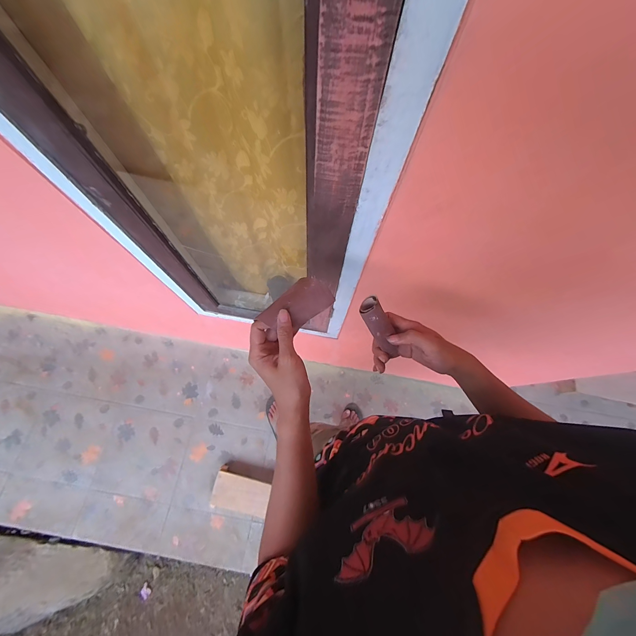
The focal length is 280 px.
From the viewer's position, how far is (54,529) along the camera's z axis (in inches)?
49.28

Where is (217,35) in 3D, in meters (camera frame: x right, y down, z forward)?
(-0.118, -0.331, 0.327)

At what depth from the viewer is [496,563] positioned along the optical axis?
0.18 m

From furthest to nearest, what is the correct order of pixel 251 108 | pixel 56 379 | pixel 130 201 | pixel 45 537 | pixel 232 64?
pixel 56 379 > pixel 45 537 > pixel 130 201 > pixel 251 108 > pixel 232 64

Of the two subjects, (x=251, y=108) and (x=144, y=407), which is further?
(x=144, y=407)

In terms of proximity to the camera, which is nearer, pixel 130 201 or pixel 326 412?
pixel 130 201

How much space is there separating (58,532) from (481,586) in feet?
6.00

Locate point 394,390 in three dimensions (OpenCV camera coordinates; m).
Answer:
(0.421, 0.399, 1.537)

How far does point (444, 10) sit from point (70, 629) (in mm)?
2254

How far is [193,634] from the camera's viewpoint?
1.26m

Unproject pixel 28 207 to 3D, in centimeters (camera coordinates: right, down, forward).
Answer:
(-122.7, -46.8, 118.1)

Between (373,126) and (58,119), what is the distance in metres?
0.39

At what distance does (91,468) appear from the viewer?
1.33m

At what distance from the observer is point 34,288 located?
1.31 metres

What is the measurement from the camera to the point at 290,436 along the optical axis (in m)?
0.38

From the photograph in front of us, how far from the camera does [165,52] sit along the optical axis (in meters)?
0.37

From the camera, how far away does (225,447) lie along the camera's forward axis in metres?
1.41

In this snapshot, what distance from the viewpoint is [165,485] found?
1.35 m

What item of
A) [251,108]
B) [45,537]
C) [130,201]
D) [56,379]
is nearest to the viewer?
[251,108]

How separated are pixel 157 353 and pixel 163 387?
0.622 ft

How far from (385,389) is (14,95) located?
1.56 m

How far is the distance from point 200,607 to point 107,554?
0.48 metres

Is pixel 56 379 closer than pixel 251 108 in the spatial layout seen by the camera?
No
